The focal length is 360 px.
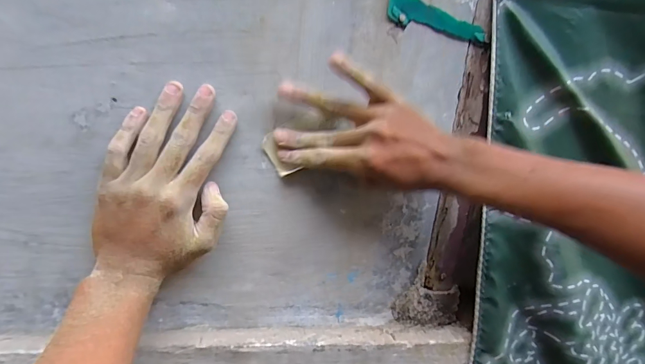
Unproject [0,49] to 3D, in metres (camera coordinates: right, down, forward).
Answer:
(-0.239, -0.098, 0.278)

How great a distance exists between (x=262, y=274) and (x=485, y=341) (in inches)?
10.31

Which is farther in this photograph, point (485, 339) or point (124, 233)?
point (485, 339)

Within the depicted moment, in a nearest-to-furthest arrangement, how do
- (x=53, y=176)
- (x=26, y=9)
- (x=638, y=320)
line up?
(x=26, y=9), (x=53, y=176), (x=638, y=320)

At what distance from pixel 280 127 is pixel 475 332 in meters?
0.313

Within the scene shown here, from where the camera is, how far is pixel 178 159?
30.1cm

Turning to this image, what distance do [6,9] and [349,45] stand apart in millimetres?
261

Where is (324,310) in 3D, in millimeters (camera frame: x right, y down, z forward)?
(3, 138, 391)

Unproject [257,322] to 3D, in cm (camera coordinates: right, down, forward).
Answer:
(-6.6, 14.5, 37.7)

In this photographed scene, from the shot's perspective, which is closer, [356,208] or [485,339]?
[356,208]

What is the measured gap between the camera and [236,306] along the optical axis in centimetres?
36.7

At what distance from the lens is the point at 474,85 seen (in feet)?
1.202

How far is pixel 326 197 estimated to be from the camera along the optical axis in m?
0.356

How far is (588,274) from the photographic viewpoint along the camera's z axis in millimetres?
415

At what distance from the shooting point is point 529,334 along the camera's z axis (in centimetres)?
42.3

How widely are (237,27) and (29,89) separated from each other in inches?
6.54

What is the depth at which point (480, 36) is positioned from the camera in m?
0.352

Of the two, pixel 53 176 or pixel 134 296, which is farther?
pixel 53 176

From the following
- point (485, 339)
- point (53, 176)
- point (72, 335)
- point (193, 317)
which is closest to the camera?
point (72, 335)

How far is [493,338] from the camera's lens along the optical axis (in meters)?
0.403

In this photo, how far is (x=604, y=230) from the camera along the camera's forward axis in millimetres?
250

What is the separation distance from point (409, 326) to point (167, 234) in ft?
0.929

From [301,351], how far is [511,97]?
334 millimetres
